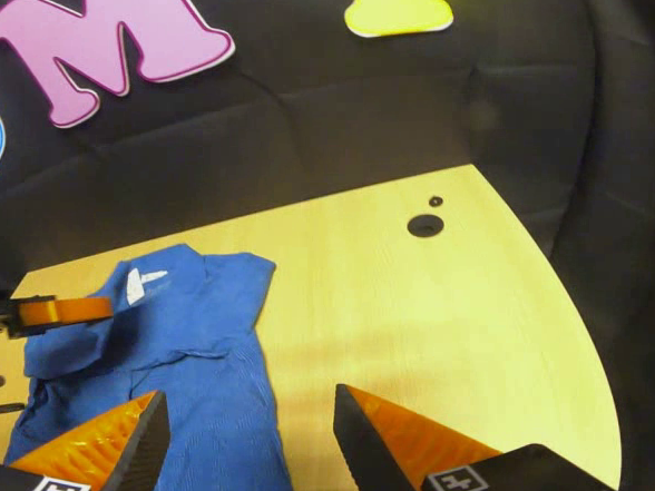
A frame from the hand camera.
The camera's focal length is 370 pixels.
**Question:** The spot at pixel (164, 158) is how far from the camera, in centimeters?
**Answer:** 55.5 centimeters

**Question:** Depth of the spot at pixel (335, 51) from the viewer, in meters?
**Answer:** 0.453 meters

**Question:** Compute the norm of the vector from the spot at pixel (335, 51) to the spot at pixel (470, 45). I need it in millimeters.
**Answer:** 226 millimeters

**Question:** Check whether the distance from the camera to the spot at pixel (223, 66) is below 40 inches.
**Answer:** Yes

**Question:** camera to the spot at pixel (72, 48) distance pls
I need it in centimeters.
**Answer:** 36.0 centimeters

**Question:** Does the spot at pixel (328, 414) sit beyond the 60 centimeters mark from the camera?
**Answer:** No

